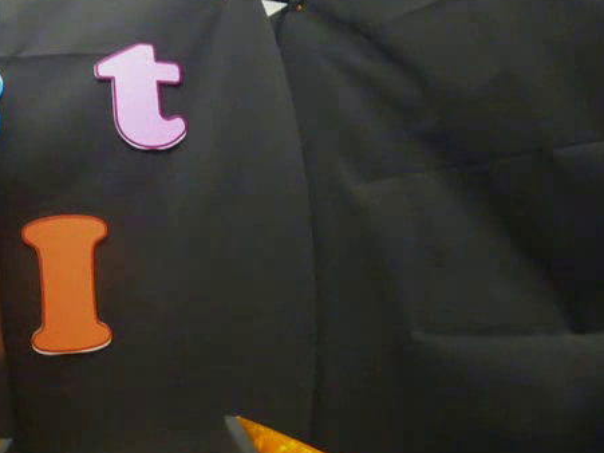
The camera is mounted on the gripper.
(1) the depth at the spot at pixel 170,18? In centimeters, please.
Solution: From the lens, the spot at pixel 170,18 is about 96.6 cm away.
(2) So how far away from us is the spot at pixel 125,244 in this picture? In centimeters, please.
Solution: The spot at pixel 125,244 lies at roughly 83.9 cm from the camera.
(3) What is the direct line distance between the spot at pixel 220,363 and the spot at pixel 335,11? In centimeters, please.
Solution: The 3D distance between the spot at pixel 220,363 and the spot at pixel 335,11 comes to 105.9 cm.
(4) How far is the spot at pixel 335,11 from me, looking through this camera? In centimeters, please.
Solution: Seen from the camera, the spot at pixel 335,11 lies at a depth of 105.3 cm.
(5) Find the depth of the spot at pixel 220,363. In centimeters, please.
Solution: The camera sees the spot at pixel 220,363 at a depth of 92.4 cm.
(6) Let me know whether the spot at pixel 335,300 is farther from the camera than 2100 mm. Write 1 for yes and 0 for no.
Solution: 0
